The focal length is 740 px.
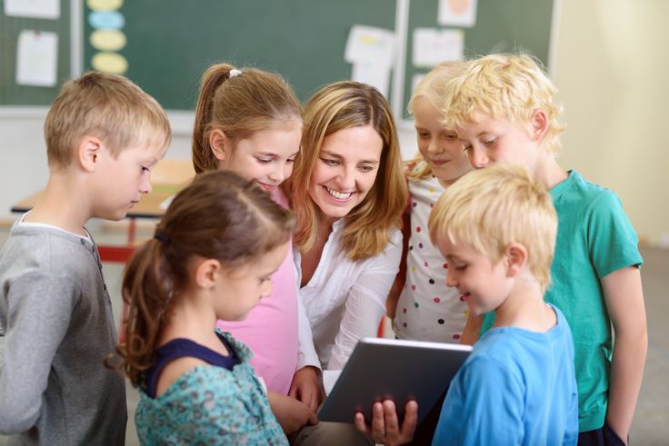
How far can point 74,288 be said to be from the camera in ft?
3.98

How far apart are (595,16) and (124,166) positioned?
180 inches

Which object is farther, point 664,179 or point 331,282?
point 664,179

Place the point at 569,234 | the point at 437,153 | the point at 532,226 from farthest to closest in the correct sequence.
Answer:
1. the point at 437,153
2. the point at 569,234
3. the point at 532,226

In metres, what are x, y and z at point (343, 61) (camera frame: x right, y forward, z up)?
(0.06, 4.77, 1.04)

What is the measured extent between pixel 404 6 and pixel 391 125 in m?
3.20

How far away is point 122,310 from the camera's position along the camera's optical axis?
142 inches

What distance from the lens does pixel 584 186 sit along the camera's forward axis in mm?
1423

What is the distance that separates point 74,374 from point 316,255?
27.2 inches

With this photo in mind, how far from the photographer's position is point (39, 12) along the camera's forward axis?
453 cm

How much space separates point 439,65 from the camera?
5.99ft

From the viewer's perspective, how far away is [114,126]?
1.31 m

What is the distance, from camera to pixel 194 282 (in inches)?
44.3

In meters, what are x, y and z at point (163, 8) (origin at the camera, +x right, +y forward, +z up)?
(-1.05, 4.57, 1.32)

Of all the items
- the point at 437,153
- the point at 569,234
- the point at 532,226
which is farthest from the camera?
the point at 437,153

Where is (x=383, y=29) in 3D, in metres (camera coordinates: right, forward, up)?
(0.31, 4.73, 1.23)

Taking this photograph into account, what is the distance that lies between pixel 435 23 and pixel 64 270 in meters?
3.96

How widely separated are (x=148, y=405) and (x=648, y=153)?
196 inches

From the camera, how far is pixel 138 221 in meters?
5.16

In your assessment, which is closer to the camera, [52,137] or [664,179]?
[52,137]

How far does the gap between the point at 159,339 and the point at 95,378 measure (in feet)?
0.82

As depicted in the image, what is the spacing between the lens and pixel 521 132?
1454mm

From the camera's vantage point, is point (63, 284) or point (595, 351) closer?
point (63, 284)
